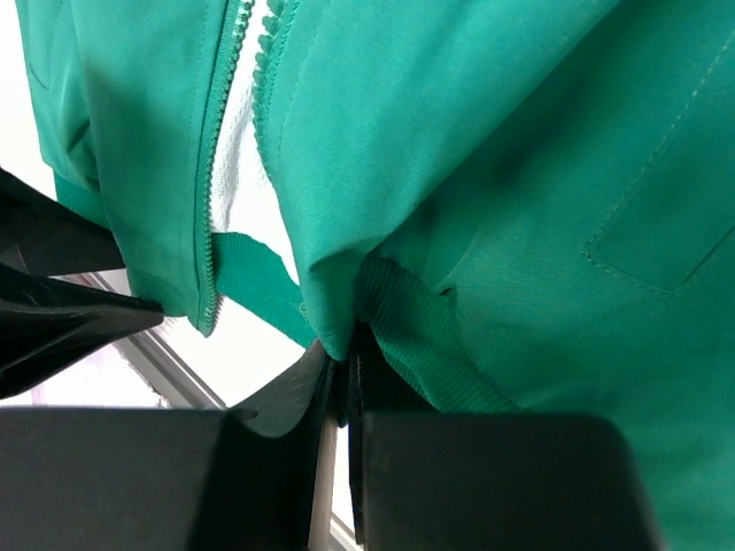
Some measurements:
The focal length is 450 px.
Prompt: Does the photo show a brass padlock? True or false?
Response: false

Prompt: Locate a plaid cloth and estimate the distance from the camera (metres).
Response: No plaid cloth in view, so I can't say.

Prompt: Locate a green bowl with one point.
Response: I can't tell, because I don't see any green bowl.

Prompt: depth of the ribbed hem at 419,338
Response: about 0.139 meters

Prompt: Can you measure the point at 138,378 to the point at 629,33?
Response: about 0.324 meters

